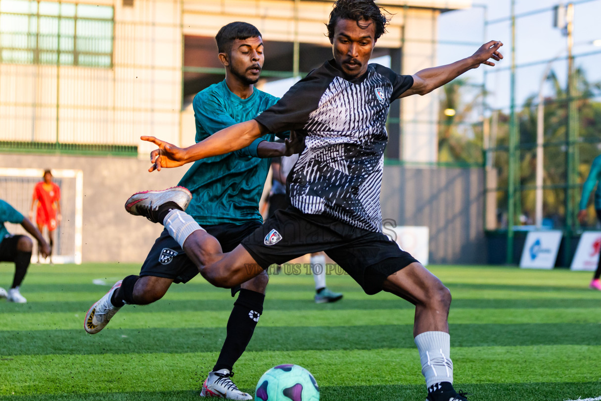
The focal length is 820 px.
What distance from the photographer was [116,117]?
24434 mm

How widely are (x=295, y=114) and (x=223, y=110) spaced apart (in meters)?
0.91

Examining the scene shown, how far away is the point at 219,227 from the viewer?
458cm

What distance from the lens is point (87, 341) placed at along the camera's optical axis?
667cm

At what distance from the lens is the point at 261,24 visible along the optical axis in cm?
2633

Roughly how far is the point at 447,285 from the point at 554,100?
461 inches

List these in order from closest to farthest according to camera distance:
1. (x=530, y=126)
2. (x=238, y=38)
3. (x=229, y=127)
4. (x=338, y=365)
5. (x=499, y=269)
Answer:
(x=229, y=127) → (x=238, y=38) → (x=338, y=365) → (x=499, y=269) → (x=530, y=126)

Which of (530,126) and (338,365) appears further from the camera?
(530,126)

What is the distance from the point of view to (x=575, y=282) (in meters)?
15.1

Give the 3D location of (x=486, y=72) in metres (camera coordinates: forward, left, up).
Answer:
(27.38, -6.29, 4.31)

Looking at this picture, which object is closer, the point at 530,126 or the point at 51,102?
the point at 51,102

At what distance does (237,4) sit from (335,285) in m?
14.4

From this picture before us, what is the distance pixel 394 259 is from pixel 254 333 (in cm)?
354

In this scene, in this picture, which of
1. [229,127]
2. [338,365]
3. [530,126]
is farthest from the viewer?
[530,126]

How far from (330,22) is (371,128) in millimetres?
571

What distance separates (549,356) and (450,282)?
920 cm

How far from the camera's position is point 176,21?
25.4 m

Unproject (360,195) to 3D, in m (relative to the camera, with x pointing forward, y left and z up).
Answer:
(3.98, -0.29, 0.02)

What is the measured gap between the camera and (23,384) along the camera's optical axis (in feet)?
15.6

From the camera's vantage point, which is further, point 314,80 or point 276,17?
point 276,17

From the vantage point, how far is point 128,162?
78.6ft

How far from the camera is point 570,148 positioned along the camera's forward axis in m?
23.7

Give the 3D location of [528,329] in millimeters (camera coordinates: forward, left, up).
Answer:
(7705, -2162, -1229)
